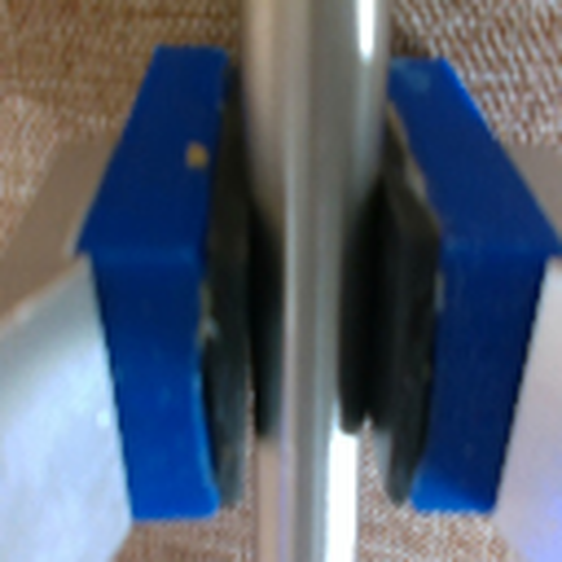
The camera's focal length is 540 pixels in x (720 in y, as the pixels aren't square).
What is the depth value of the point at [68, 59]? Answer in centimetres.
12.9 centimeters
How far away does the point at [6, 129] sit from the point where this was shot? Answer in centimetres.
13.6 centimeters
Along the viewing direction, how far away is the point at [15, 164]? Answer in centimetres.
13.8 centimeters
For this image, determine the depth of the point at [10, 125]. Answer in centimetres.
13.6 centimeters
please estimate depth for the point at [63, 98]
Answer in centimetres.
13.1 centimeters
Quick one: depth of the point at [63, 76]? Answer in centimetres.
13.0 centimeters
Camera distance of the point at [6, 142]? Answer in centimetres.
13.7 centimeters
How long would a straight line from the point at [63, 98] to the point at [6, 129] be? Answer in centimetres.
1.7 centimeters
